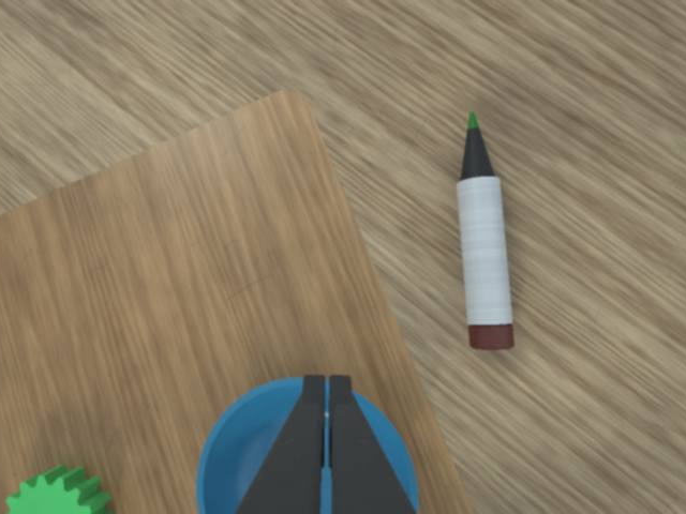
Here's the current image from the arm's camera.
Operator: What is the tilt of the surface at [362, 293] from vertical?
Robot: 90°
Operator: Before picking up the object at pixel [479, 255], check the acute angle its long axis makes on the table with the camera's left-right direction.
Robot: 87°
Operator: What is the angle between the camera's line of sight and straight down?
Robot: 8°
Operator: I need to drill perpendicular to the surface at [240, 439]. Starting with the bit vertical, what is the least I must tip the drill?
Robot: 53°
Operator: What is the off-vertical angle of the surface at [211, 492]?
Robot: 22°
